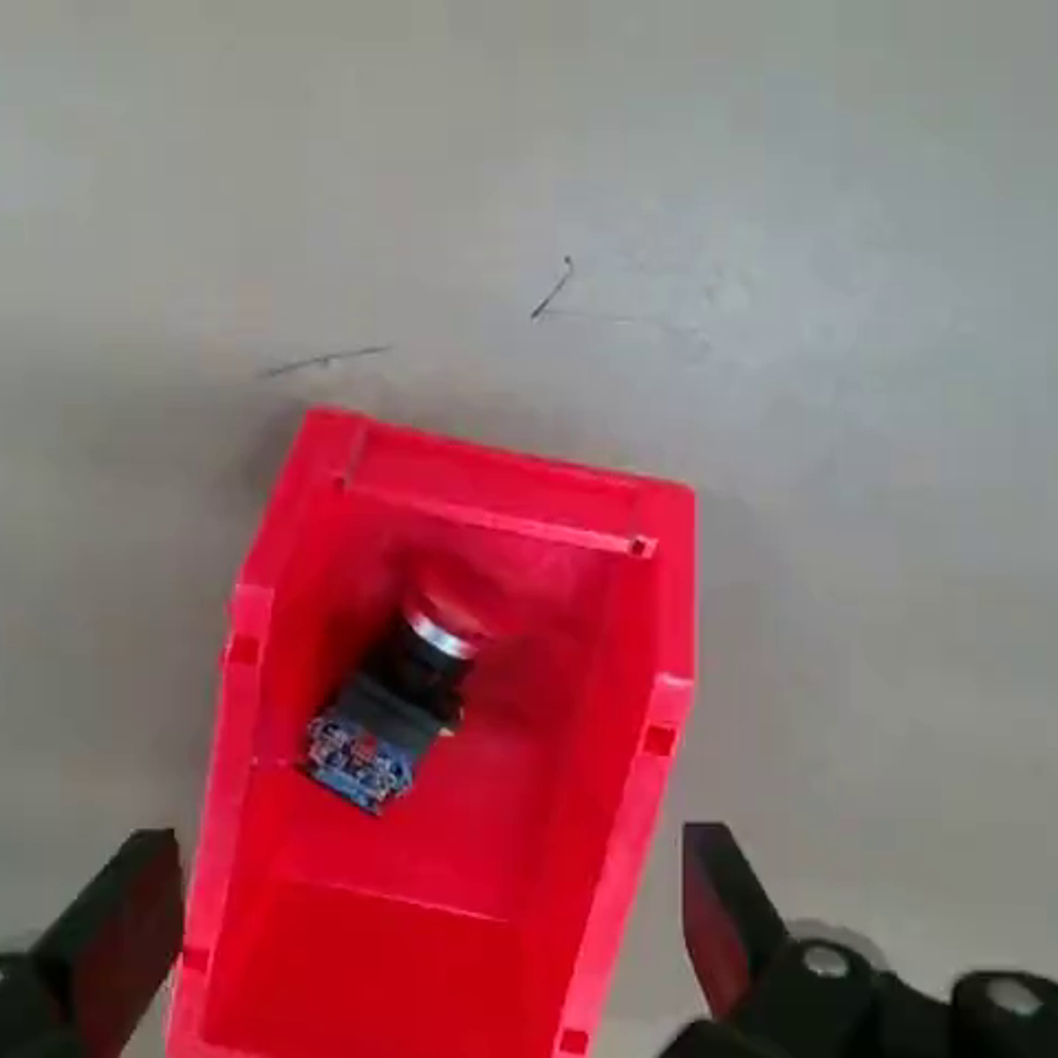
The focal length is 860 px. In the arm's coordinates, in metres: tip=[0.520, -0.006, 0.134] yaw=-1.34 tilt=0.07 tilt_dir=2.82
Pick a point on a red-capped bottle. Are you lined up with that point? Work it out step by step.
Red-capped bottle: at (391, 691)
Where the gripper would land: (471, 649)
Error right in the picture ≈ -0.024 m
Error up in the picture ≈ -0.012 m
Picture right, in the arm's axes = (cos(yaw), sin(yaw)) = (cos(-1.34), sin(-1.34)) = (0.229, -0.973)
Picture up, in the arm's axes = (-sin(yaw), cos(yaw)) = (0.973, 0.229)
Move = error right · picture right + error up · picture up = -0.024 · (0.229, -0.973) + (-0.012) · (0.973, 0.229) = (-0.017, 0.021) m
Target = tip + move = (0.520, -0.006) + (-0.017, 0.021) = (0.503, 0.015) m
Distance to move = √((-0.017)² + 0.021²) = 0.027 m
Lined up (within 0.02 m)? 0.027 ≥ 0.02, so no
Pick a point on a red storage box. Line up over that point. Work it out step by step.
Red storage box: at (441, 752)
Where the gripper would land: (471, 649)
Error right in the picture ≈ -0.012 m
Error up in the picture ≈ -0.041 m
Picture right, in the arm's axes = (cos(yaw), sin(yaw)) = (cos(-1.34), sin(-1.34)) = (0.229, -0.973)
Picture up, in the arm's axes = (-sin(yaw), cos(yaw)) = (0.973, 0.229)
Move = error right · picture right + error up · picture up = -0.012 · (0.229, -0.973) + (-0.041) · (0.973, 0.229) = (-0.043, 0.002) m
Target = tip + move = (0.520, -0.006) + (-0.043, 0.002) = (0.477, -0.004) m
Distance to move = √((-0.043)² + 0.002²) = 0.043 m
Lined up to begin with (within 0.02 m)? 0.043 ≥ 0.02, so no
